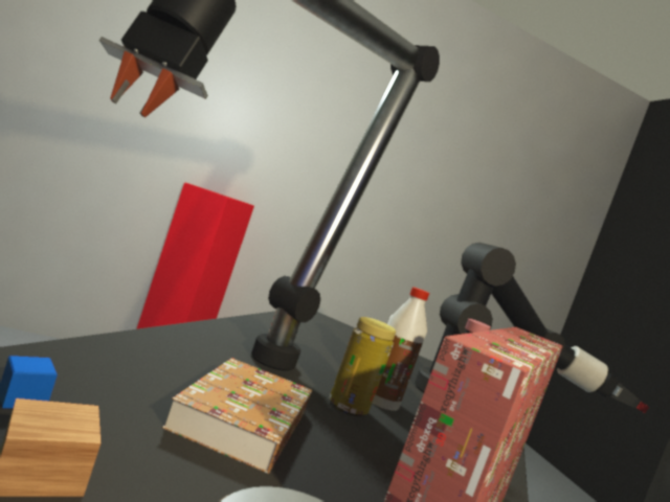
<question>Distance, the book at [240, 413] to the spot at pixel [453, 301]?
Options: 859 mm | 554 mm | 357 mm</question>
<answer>554 mm</answer>
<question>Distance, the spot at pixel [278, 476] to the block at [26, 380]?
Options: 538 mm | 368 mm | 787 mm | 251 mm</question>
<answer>251 mm</answer>
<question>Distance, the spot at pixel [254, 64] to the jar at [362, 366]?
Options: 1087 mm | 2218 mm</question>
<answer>2218 mm</answer>
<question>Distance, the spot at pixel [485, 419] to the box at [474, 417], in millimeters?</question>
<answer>7 mm</answer>
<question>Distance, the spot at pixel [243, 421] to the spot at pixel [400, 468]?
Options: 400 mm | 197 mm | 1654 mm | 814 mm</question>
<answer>197 mm</answer>
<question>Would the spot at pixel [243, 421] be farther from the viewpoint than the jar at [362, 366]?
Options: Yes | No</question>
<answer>No</answer>
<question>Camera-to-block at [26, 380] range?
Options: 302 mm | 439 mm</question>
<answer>439 mm</answer>
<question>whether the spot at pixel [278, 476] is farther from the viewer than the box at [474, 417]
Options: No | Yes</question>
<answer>Yes</answer>
